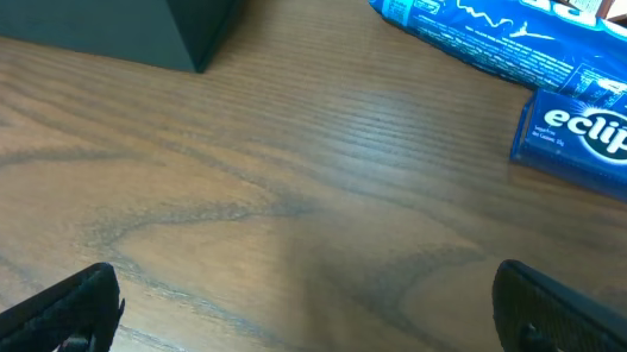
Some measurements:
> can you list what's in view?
there's a dark box-like object, a shiny wrapped packet, an eclipse pack, part of something at the top right edge, and two gripper fingers over a wood-grain surface.
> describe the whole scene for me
it's a view looking down at a brown wood-grain surface, with a black gripper finger in each bottom corner. a dark box-like object is cut off at the top left, and a shiny blue packet and a dark blue eclipse pack sit at the right. the middle of the surface is empty.
> How far must the end effector travel sideways and vertically to aim directly at the spot @ (507, 20)? Round it.
Right 11 cm; up 5 cm.
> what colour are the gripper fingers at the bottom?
they're black.
